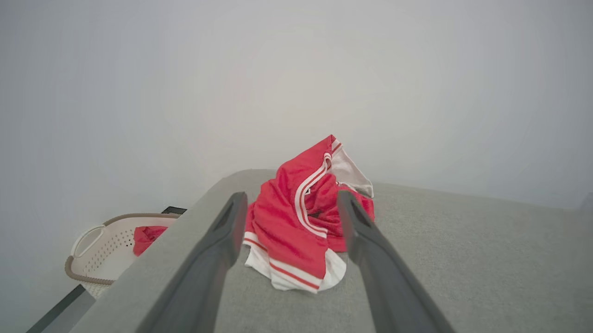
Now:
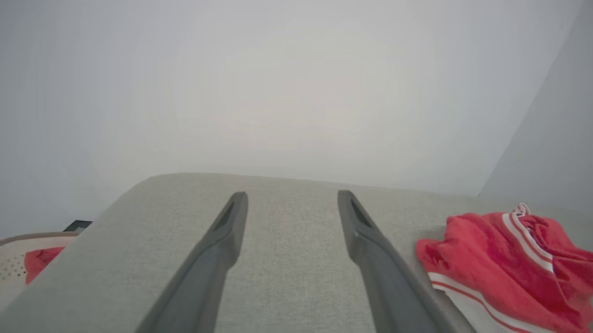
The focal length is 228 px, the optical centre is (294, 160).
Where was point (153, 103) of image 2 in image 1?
[239, 106]
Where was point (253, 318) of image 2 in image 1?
[331, 295]
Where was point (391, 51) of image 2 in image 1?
[473, 48]
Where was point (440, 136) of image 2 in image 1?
[531, 140]
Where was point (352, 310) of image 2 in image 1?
hidden
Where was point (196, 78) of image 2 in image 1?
[275, 84]
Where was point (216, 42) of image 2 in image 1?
[294, 51]
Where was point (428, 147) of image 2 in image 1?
[515, 152]
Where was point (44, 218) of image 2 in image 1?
[149, 199]
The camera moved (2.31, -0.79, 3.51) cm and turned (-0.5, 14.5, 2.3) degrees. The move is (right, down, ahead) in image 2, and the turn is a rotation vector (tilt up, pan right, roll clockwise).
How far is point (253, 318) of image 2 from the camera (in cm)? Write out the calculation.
In image 1: (331, 295)
Lens distortion: small
Without the rotation = (331, 295) rotated by (0.5, -14.5, -2.3) degrees = (278, 290)
Disparity in y = 290 - 318 = -28 px
Pixels from centre = 290 - 160 = 130 px
Depth = (focal length * move down - pixels from centre * move ahead) / disparity = (228 * (-0.79) - 130 * 3.51) / (-28) = (-180.12 - 456.3) / (-28) = -636.42 / (-28) = 22.7 cm
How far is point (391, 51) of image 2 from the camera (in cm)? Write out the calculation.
In image 1: (473, 48)
Lens distortion: too large to triangulate
Estimated depth ≈ 53.5 cm
